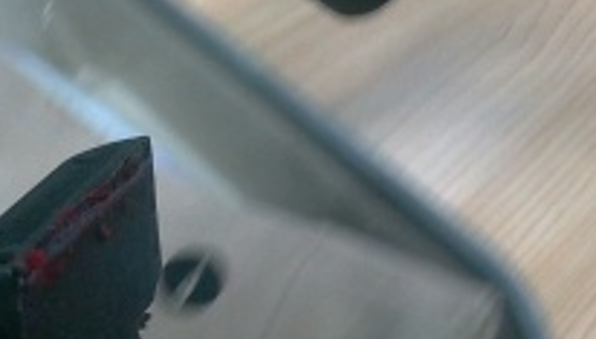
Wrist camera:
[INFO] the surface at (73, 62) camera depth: 29 centimetres
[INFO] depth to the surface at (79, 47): 28 centimetres
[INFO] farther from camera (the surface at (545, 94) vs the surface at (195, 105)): the surface at (545, 94)
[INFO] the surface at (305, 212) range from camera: 20 centimetres
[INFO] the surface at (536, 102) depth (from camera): 28 centimetres
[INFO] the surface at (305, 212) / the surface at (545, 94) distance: 15 centimetres
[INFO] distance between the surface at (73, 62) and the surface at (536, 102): 21 centimetres
